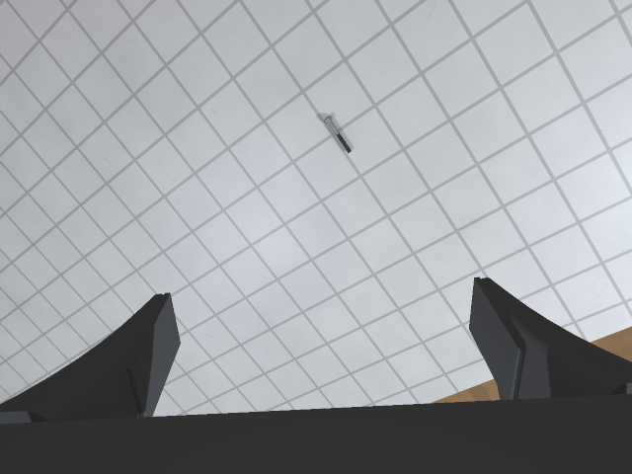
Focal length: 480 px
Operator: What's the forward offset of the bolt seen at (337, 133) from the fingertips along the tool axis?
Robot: About 10.8 inches.
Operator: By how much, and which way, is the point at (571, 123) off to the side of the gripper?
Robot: Right: 7.4 inches.
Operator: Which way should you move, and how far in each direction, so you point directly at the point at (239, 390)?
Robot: Left: 3.2 inches; down: 11.8 inches.
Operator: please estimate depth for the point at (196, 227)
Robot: About 17.9 inches.
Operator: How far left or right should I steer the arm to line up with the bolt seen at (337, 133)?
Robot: Right: 0.8 inches.
